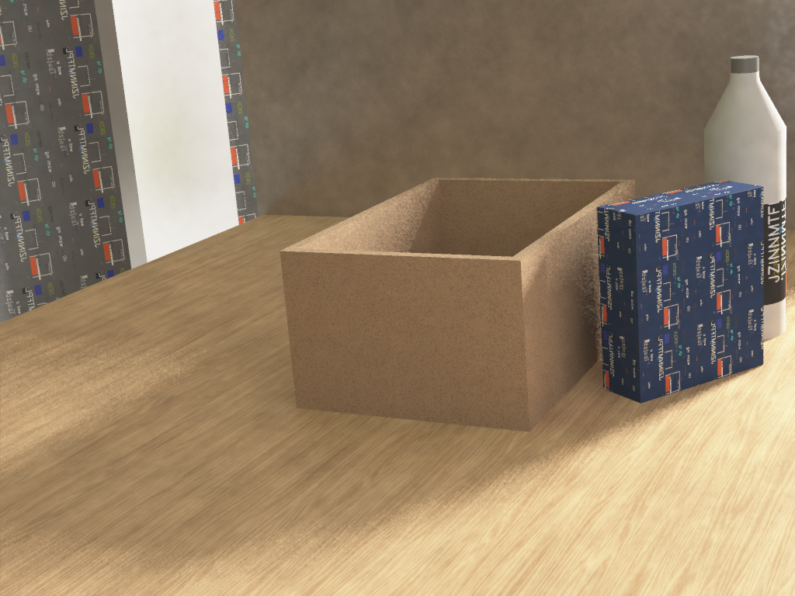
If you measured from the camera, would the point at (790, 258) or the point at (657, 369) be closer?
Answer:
the point at (657, 369)
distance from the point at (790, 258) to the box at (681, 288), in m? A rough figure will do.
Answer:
0.6 meters
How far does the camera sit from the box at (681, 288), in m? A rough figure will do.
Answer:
1.3 meters
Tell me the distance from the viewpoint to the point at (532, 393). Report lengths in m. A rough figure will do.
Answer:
1.2 meters
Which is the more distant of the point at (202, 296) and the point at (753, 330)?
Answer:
the point at (202, 296)
